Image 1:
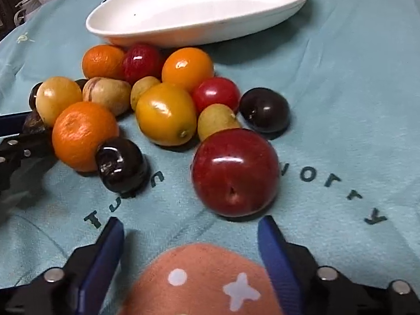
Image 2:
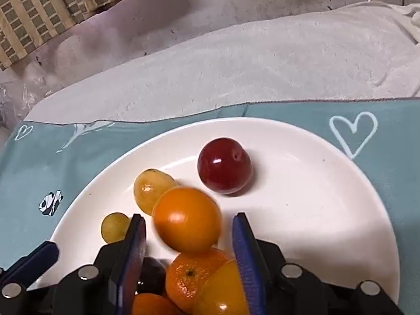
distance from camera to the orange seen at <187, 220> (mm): 134
